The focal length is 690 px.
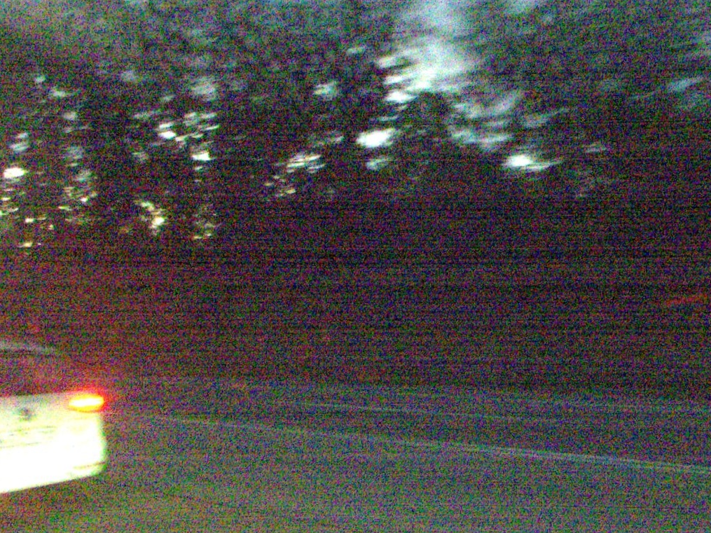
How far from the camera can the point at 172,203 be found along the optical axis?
47321 millimetres

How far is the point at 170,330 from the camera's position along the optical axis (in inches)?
1422

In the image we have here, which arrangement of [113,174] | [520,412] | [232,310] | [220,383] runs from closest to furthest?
[520,412] → [220,383] → [232,310] → [113,174]

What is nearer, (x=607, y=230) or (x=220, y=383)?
(x=220, y=383)

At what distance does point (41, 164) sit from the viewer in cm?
5480

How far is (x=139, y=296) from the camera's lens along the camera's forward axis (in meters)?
40.2

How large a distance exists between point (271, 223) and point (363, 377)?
24.5 metres

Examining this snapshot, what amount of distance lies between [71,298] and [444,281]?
980 inches

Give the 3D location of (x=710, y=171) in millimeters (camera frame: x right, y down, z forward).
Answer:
(15461, -3986, 28995)

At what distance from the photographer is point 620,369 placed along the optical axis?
18297mm

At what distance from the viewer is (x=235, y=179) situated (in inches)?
1540

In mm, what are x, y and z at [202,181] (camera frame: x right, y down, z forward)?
(-9293, -4983, 44108)

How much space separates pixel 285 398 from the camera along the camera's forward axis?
16.6m

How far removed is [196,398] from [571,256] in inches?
831

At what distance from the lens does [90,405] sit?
4957 millimetres

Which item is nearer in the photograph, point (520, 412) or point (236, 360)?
point (520, 412)

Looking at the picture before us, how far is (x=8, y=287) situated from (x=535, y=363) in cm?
3770

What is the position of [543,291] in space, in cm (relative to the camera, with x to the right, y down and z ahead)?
(726, 92, 2589)

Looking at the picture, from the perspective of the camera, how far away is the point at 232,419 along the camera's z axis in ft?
40.6

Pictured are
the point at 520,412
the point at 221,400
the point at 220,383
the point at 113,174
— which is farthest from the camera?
the point at 113,174

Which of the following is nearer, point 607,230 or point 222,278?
point 607,230

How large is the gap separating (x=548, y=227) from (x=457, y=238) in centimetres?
557

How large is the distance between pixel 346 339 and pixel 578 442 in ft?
62.9
